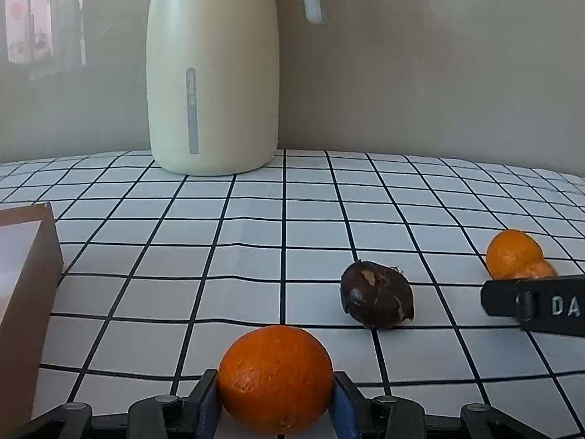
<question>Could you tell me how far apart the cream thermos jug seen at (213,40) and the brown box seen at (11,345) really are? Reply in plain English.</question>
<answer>approx 29 centimeters</answer>
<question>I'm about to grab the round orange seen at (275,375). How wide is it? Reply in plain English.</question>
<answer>4 centimeters, roughly.</answer>
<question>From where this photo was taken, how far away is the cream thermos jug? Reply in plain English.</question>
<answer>That's 31 centimeters.</answer>
